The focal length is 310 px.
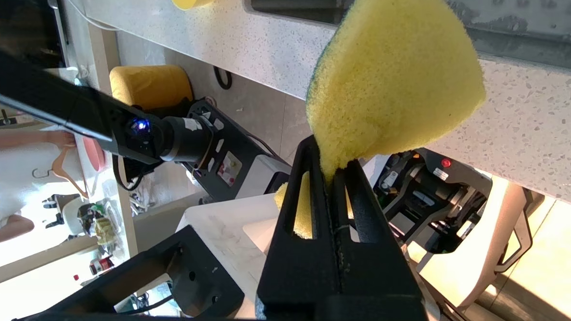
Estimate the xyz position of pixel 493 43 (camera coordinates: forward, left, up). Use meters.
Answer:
(0.324, -0.225, 0.127)

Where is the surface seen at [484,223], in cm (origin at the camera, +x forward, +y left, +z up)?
(88.2, -58.3, -18.5)

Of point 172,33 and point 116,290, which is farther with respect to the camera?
point 172,33

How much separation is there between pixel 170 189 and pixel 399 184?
9.091 ft

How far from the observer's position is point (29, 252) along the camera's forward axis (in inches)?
135.21

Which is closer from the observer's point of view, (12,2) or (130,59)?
(12,2)

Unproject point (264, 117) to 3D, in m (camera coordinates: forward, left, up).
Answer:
(1.869, 0.126, 0.262)

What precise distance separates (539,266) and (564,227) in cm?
16.5

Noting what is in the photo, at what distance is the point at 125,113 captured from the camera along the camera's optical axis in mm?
481

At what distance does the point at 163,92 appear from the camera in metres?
2.157

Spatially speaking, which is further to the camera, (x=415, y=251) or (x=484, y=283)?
(x=415, y=251)

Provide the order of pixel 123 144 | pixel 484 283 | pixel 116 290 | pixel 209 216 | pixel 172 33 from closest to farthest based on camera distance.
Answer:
pixel 116 290
pixel 209 216
pixel 123 144
pixel 172 33
pixel 484 283

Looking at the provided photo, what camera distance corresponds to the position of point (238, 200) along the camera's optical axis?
1.240 ft

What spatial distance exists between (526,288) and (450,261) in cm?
34.7

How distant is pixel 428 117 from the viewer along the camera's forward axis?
14.3 cm

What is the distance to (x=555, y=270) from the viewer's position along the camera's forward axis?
3.278 ft

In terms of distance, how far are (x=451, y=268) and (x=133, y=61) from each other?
319.9 cm

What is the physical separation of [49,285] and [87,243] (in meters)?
0.524

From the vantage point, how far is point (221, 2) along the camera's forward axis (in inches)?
19.74

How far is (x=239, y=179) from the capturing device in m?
0.583

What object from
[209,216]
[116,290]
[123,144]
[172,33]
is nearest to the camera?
[116,290]

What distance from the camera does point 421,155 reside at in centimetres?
102.0

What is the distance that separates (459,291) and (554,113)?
961mm
